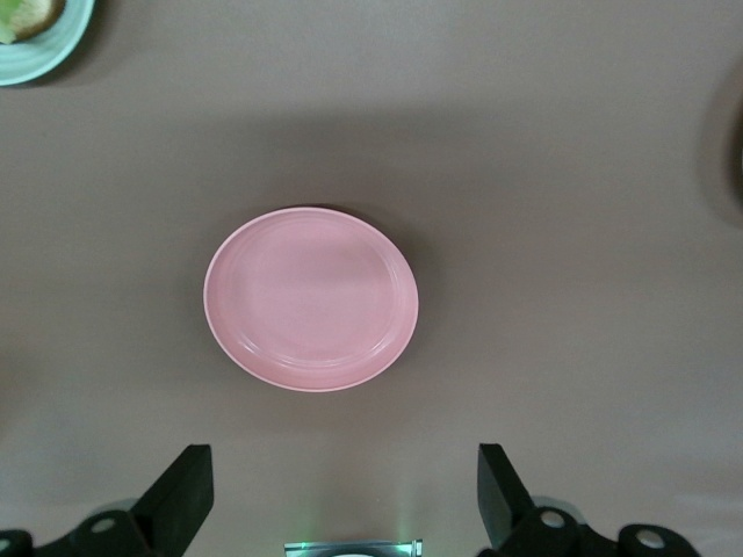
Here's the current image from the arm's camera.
Prompt: How deep is the pink plate located at (310, 293) relative to the fingertips, in the gripper's pointing direction?
Response: approximately 10.9 in

Prompt: How far are the tips of the gripper jaws from the light blue plate located at (29, 58)?
Response: approximately 14.5 in

Prompt: How much should the claw move across and up or down to aim at the pink plate located at (310, 293)?
Response: left by 2.1 in, up by 1.1 in

